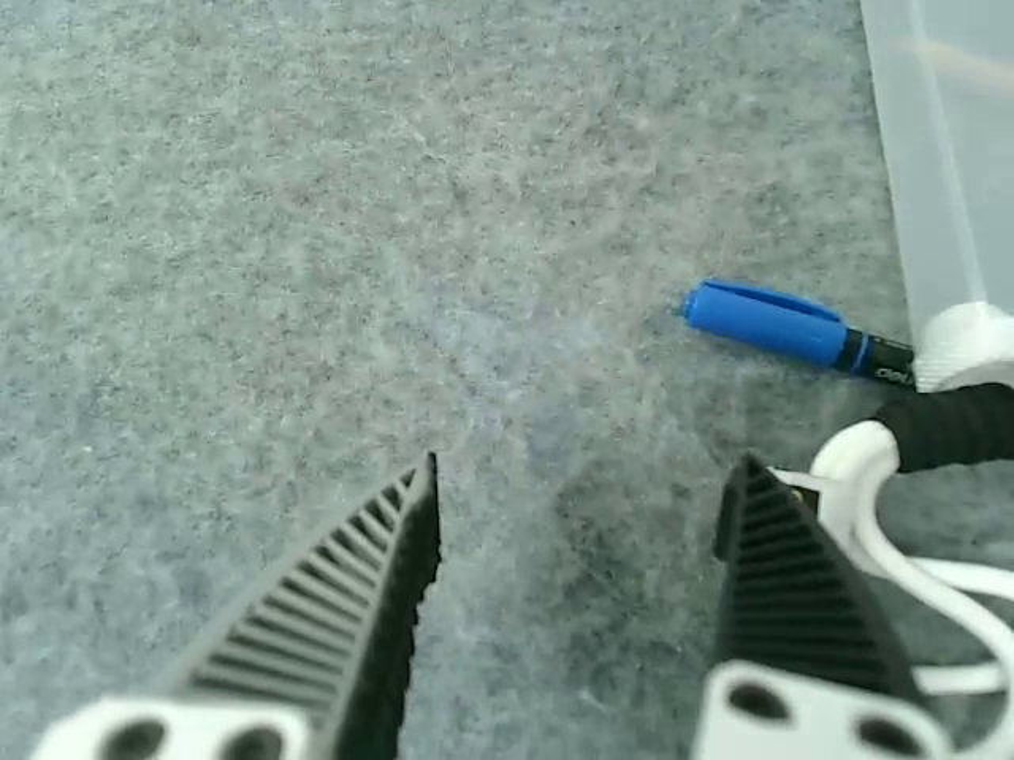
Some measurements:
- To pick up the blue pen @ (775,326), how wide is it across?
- 0.6 inches
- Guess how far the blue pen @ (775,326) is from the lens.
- 7.0 inches
